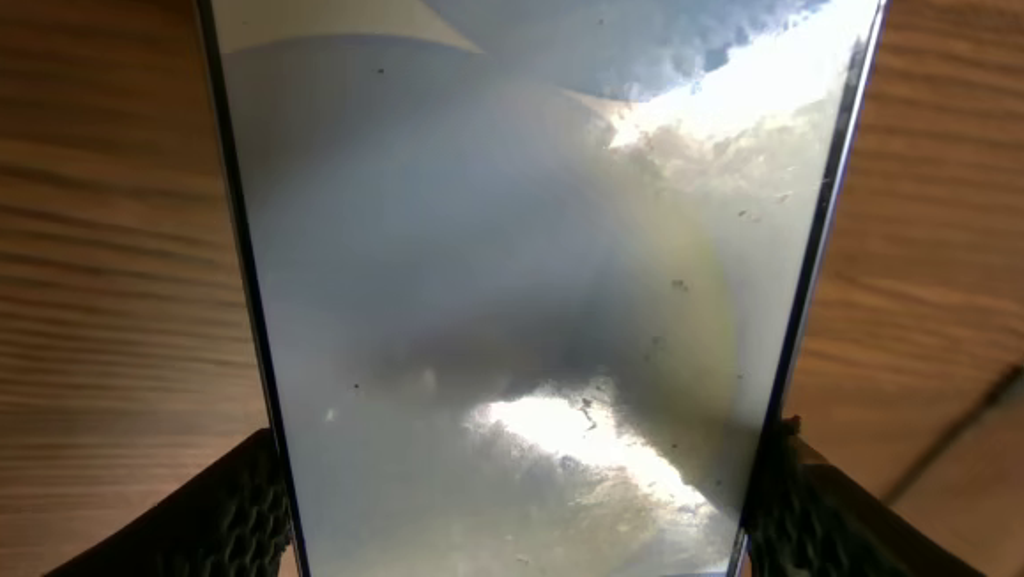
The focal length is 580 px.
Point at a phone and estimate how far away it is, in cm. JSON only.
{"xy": [538, 117], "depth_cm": 6.7}
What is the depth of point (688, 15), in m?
0.063
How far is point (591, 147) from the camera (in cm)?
6.8
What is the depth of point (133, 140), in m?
0.133
